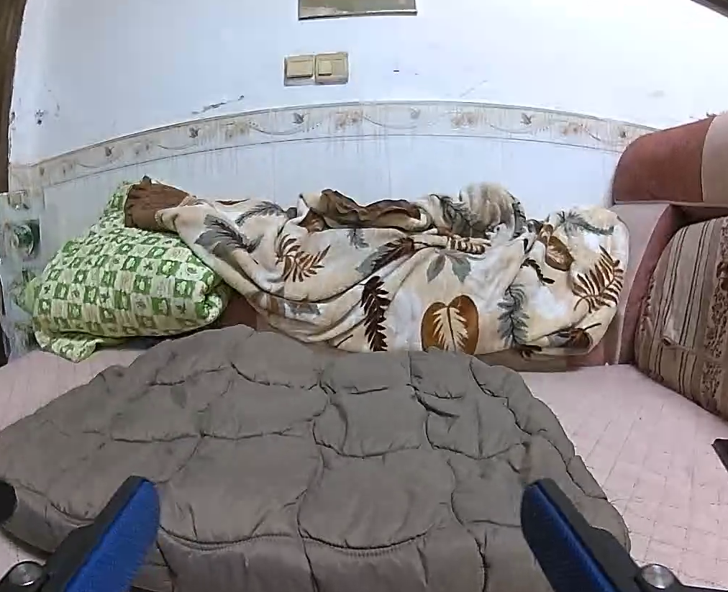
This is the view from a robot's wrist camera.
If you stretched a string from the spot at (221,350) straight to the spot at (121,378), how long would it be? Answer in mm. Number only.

134

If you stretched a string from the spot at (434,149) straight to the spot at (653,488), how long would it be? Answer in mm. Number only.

937

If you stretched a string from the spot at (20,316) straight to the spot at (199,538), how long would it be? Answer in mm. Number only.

1190

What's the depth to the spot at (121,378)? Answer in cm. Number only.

44.1

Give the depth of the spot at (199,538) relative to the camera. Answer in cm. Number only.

22.1

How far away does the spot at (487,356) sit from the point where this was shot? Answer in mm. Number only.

796

